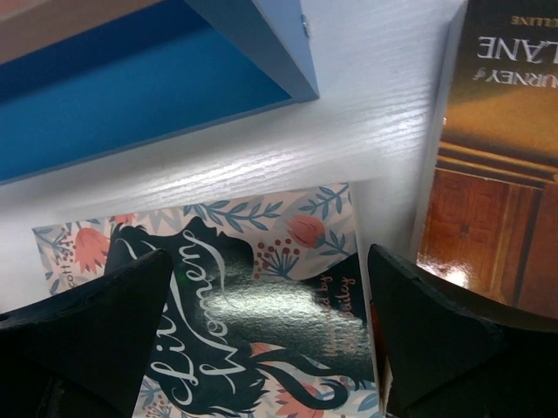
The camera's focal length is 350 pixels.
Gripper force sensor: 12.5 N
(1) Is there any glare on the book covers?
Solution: Yes, shiny reflections.
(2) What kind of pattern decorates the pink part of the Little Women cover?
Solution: Flowers and leaves.
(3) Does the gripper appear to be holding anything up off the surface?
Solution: No, the gripper's jaws are open and do not appear to be lifting anything.
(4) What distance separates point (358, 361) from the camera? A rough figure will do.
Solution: 17 cm
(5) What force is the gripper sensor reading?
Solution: The gripper force sensor reads 12.5 N.
